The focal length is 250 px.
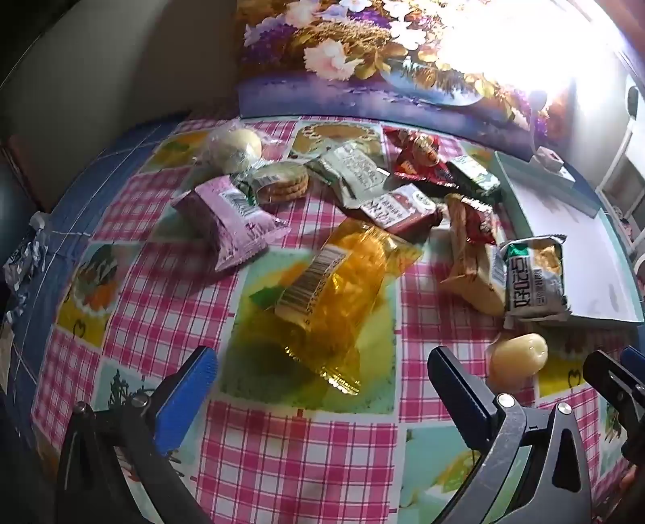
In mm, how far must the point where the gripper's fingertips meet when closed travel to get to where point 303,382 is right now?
37

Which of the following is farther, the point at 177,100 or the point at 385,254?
the point at 177,100

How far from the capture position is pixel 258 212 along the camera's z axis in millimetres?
183

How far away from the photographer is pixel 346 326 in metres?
0.13

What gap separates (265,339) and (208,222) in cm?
9.9

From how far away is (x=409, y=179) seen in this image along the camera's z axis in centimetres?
22.0

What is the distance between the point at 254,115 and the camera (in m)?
0.34

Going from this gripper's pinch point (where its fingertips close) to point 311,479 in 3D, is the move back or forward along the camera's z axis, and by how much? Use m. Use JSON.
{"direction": "back", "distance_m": 0.018}

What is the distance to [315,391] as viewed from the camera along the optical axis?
142 mm

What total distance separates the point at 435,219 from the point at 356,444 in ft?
0.59

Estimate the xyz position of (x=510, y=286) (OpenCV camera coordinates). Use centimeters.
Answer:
(14.6, 0.8, 15.0)

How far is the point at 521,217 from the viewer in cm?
18.6

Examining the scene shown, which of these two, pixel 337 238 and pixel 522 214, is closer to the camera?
pixel 337 238

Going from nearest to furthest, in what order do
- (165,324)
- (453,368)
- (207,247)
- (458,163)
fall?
(453,368) < (165,324) < (207,247) < (458,163)

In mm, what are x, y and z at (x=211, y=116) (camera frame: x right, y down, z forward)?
(-210, -306, 366)

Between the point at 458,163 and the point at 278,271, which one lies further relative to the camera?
the point at 458,163

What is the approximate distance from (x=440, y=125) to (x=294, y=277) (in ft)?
1.12

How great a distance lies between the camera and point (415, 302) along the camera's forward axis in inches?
6.76

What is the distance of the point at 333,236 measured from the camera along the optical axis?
0.508 ft

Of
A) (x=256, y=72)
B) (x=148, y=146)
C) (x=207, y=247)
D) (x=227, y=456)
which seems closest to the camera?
(x=227, y=456)

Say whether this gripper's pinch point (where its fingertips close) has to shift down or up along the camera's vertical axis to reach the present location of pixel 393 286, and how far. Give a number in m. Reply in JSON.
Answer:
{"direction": "up", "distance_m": 0.028}

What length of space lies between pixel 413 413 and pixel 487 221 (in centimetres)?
14.4

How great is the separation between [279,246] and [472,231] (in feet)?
0.49

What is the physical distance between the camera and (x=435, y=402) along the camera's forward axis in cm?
13.4

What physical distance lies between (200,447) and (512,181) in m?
0.45

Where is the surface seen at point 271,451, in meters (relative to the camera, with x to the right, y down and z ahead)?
(-0.031, 0.107, 0.122)

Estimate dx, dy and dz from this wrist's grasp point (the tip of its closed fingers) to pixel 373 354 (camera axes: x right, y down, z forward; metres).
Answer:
(0.034, 0.016, 0.023)
